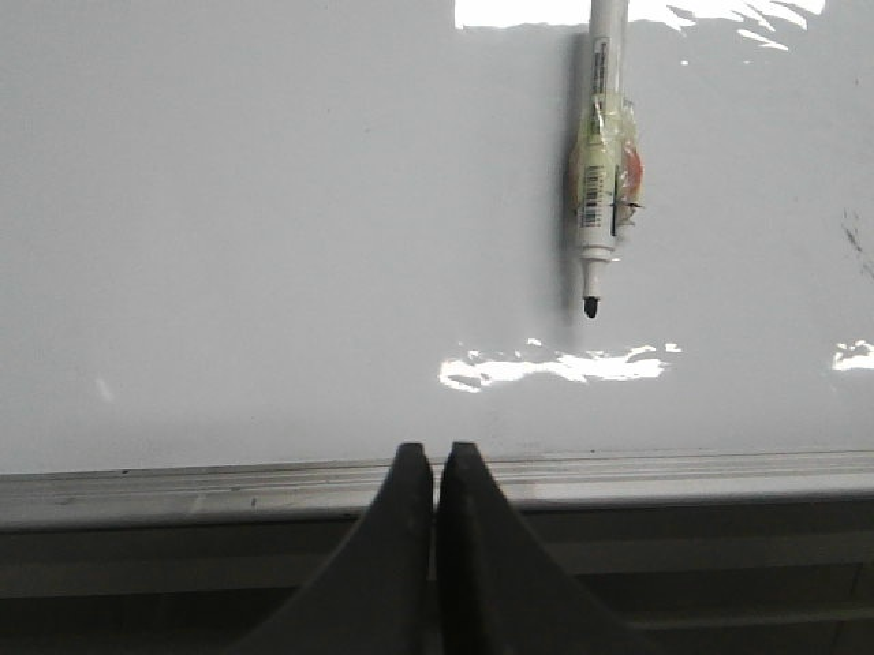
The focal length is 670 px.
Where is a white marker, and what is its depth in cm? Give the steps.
Location: (598, 143)
Edge pixels: (575, 158), (621, 159)
Span in pixels = √((621 - 575)² + (159 - 158)²) = 46 px
Real span ≈ 1.7 cm
Depth = focal length · real span / span in pixels = 670 · 1.7 / 46 = 24.8 cm
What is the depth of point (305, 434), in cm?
26.6
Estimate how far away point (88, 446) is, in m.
0.263
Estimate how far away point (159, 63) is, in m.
0.280
